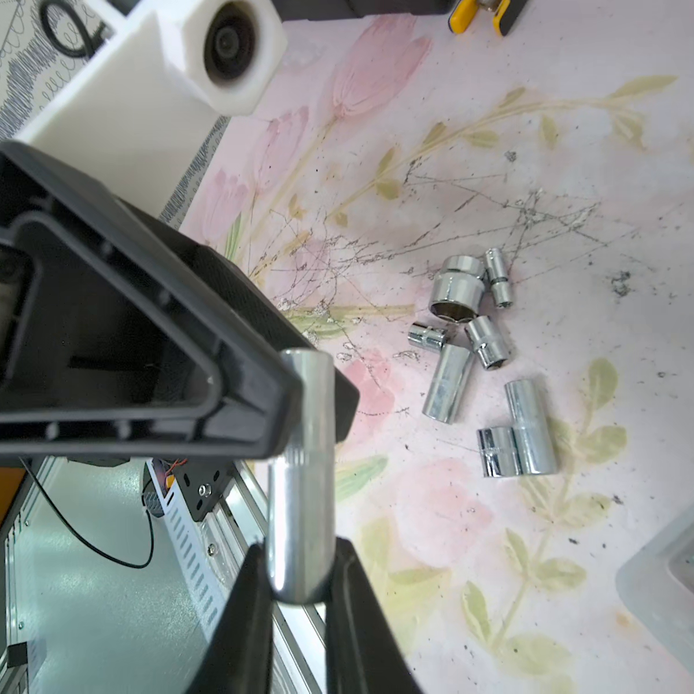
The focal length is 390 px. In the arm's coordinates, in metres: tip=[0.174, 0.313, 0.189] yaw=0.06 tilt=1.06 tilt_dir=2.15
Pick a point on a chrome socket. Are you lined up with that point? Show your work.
Chrome socket: at (487, 343)
Where the gripper would land, going straight down: (506, 537)
Offset right in the image ≈ 0.013 m, ignoring height (the point only appears left of the landing spot because of the viewpoint)
Offset up in the image ≈ 0.101 m
Image right, in the arm's axes = (cos(yaw), sin(yaw)) = (cos(0.06), sin(0.06)) = (0.998, 0.060)
Image up, in the arm's axes = (-sin(yaw), cos(yaw)) = (-0.060, 0.998)
Move = offset right × image right + offset up × image up = 0.013 × (0.998, 0.060) + 0.101 × (-0.060, 0.998) = (0.007, 0.102) m
New position = tip + move = (0.174, 0.313) + (0.007, 0.102) = (0.181, 0.415) m
Distance to move = √(0.007² + 0.102²) = 0.102 m
Lined up (within 0.02 m)? 0.102 ≥ 0.02, so no
